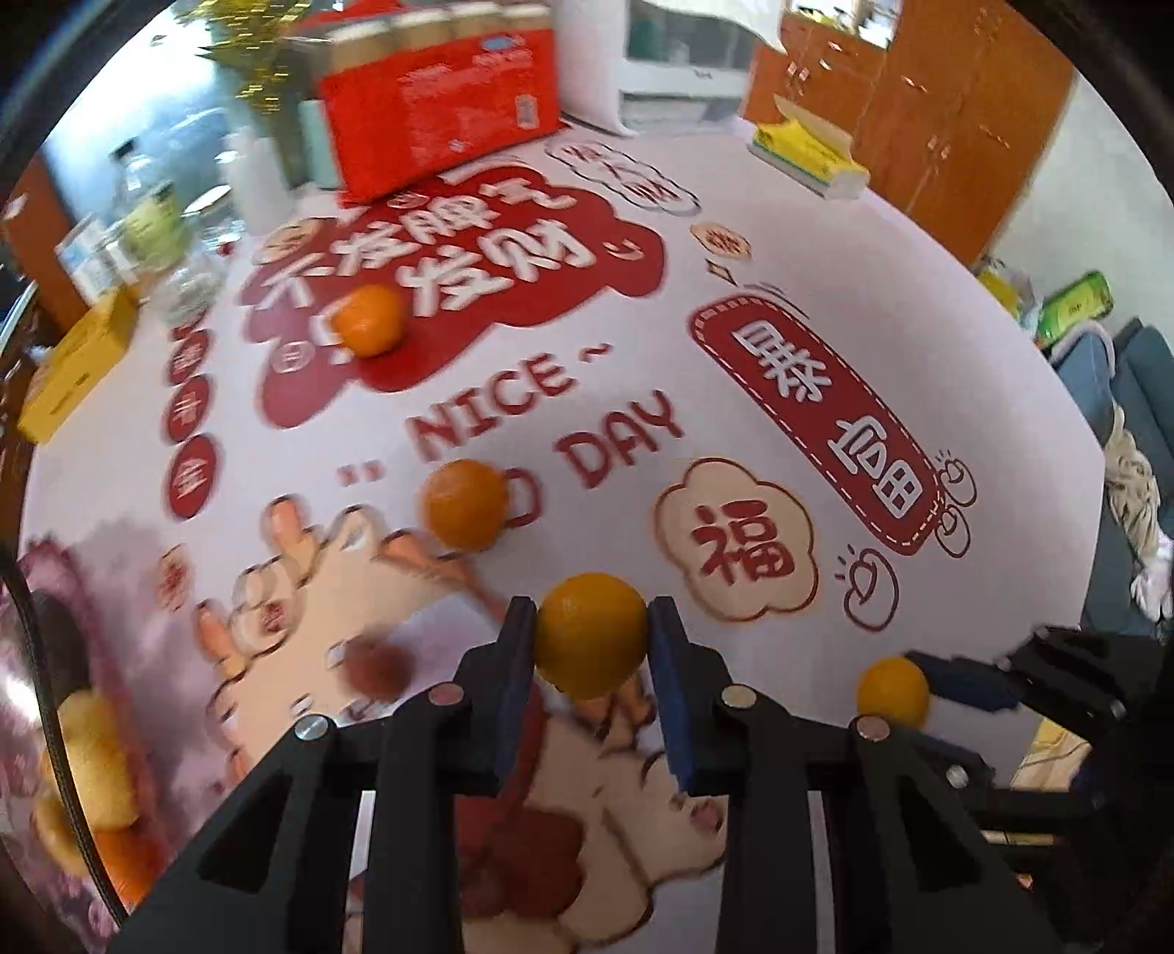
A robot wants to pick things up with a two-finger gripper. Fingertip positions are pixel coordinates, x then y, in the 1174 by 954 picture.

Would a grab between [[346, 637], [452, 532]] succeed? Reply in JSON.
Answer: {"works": false, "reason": "finger_hits_object"}

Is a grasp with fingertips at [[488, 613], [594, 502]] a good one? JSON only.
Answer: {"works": false, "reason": "misses"}

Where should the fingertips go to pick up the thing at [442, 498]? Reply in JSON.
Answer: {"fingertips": [[412, 543], [532, 489]]}

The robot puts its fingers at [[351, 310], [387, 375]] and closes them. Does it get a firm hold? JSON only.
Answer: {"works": true}

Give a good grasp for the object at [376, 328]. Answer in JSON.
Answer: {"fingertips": [[309, 356], [440, 307]]}

